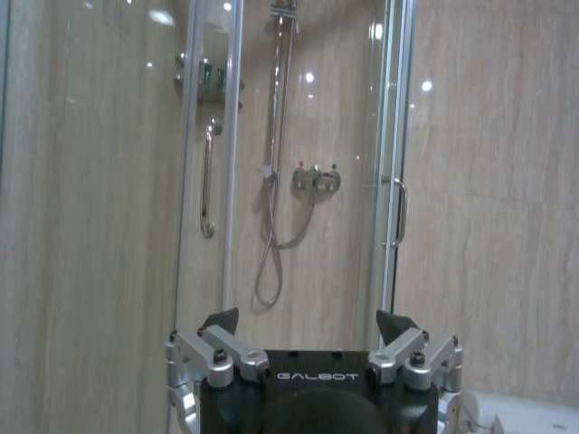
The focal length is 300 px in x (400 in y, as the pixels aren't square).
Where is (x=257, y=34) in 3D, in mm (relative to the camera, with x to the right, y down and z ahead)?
(-161, -618, 1311)

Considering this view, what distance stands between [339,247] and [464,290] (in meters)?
0.532

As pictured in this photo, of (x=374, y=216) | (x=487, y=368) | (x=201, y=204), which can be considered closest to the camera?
(x=201, y=204)

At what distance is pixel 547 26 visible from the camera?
122.3 centimetres

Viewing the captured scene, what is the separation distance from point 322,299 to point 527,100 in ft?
3.490

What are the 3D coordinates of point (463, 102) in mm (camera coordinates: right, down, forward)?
(727, -377, 1258)

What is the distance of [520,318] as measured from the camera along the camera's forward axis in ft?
3.935

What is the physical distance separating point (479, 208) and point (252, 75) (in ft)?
3.486

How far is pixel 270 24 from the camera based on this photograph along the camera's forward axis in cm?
130.0

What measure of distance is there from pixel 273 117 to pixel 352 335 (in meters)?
0.779

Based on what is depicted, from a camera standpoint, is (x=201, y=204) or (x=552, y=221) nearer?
(x=201, y=204)

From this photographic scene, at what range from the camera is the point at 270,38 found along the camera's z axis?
1.306m

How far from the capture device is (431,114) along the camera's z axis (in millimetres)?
1268

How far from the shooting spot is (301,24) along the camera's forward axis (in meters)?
1.304

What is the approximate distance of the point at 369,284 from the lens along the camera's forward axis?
39.72 inches

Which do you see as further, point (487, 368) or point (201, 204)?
point (487, 368)

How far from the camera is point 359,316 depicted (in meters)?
1.223

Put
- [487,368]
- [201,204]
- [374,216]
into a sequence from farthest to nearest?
[487,368]
[374,216]
[201,204]

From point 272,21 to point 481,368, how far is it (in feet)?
4.610

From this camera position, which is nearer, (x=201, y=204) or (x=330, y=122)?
(x=201, y=204)

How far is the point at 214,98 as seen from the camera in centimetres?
58.3

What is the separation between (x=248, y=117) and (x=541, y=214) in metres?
1.277

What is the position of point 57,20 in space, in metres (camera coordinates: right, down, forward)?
(-0.496, -0.315, 0.619)
